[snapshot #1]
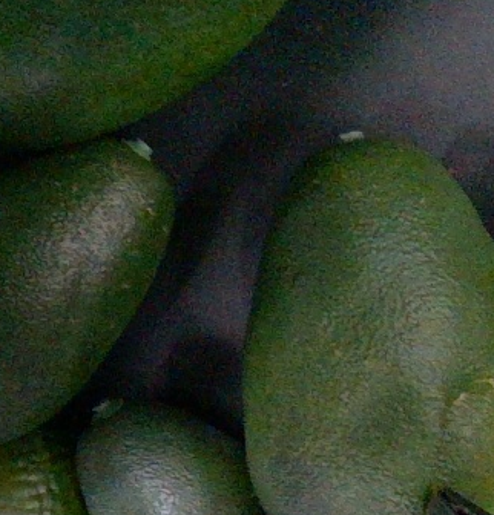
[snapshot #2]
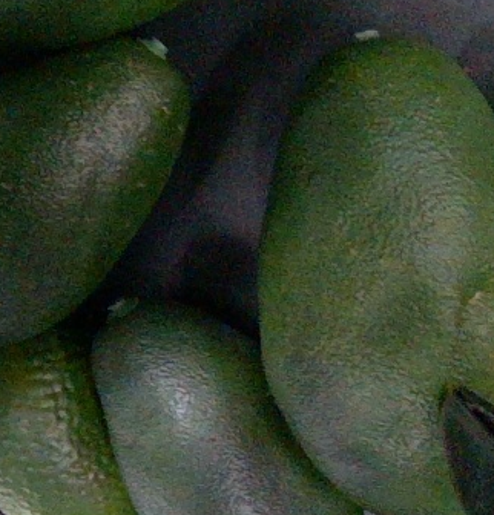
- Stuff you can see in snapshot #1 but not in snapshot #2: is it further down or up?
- Up
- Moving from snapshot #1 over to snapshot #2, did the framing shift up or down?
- Down
